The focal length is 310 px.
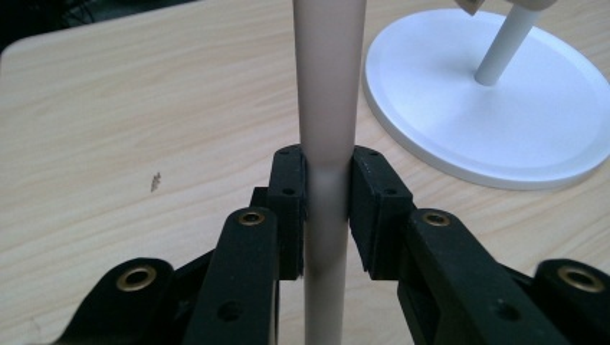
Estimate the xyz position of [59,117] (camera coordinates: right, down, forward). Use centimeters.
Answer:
(-19.8, -4.5, 25.2)

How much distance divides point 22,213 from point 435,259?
10.20 inches

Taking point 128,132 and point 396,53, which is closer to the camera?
point 128,132

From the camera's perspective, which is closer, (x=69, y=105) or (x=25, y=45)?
(x=69, y=105)

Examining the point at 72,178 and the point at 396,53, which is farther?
the point at 396,53

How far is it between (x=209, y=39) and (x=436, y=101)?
0.223 meters

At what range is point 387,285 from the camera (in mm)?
188

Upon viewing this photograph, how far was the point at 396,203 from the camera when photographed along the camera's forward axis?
0.080 metres

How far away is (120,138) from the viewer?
242 mm

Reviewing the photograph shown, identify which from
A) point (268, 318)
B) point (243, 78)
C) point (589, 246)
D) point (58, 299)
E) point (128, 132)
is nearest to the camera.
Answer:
point (268, 318)

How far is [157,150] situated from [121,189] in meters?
0.038

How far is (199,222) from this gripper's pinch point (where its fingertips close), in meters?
0.127

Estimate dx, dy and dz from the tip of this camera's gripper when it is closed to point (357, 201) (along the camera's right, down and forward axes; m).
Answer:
(0.006, 0.003, -0.017)

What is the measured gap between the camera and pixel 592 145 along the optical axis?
0.764 ft

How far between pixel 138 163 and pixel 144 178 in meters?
0.016

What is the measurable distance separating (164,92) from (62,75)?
98mm

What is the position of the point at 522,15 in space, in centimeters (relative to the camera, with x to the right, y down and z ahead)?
(15.4, -11.0, 21.6)

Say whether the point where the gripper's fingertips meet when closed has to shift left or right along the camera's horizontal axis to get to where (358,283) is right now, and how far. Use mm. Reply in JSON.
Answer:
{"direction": "right", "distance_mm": 23}

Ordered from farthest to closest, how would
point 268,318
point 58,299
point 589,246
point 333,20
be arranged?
1. point 589,246
2. point 58,299
3. point 333,20
4. point 268,318

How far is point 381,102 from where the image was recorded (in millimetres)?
254

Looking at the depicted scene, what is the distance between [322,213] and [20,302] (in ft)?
0.642

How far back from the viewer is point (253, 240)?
6.7 centimetres

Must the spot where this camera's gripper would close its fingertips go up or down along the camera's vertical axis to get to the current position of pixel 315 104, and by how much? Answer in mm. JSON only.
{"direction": "up", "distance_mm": 26}

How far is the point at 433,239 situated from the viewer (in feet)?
0.223

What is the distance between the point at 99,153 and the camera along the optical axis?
234 mm

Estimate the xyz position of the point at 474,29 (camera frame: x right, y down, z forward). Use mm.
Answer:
(170, -142, 307)

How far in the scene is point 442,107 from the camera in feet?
0.829
